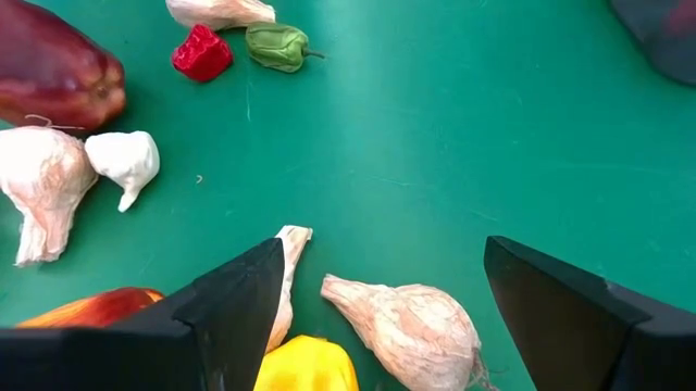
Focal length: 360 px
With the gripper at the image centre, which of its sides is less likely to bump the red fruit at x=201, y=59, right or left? Right.
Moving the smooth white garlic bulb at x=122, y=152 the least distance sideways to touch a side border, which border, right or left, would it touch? Left.
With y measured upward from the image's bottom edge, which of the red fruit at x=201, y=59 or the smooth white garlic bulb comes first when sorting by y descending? The red fruit.
